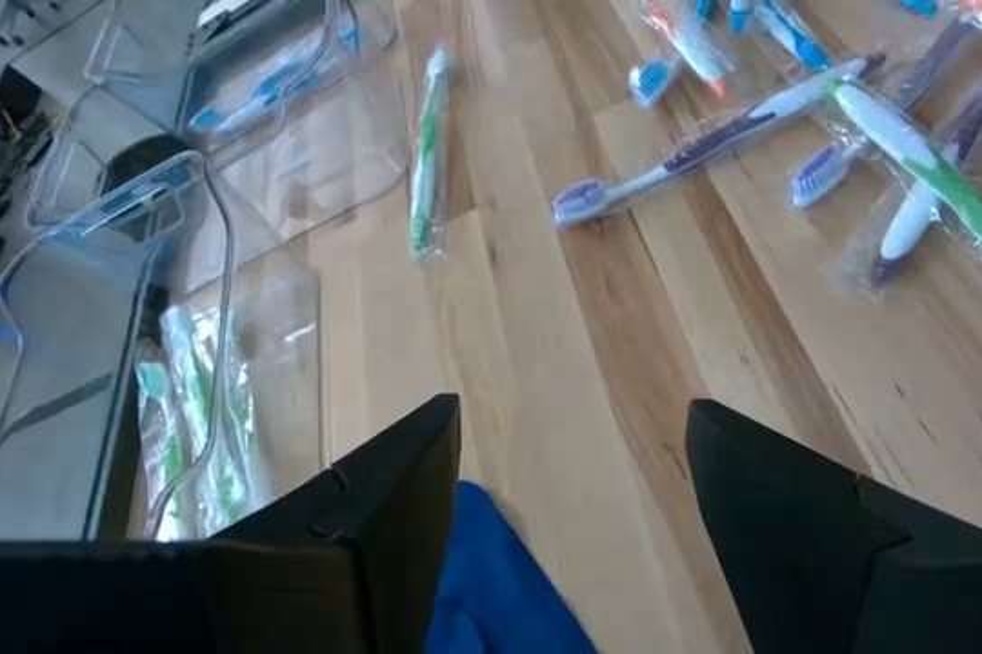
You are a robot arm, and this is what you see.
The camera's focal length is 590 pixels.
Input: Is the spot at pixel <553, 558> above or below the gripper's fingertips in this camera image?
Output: below
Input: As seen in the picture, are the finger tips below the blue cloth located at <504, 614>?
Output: no
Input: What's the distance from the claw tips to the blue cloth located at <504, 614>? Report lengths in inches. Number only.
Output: 6.8
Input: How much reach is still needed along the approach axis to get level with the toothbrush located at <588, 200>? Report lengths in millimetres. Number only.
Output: 239
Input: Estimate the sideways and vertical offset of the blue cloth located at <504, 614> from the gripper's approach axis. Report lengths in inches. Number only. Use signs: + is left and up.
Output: [0.8, -5.6]
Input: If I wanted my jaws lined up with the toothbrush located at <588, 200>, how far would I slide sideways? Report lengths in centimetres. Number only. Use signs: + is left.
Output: -2.4
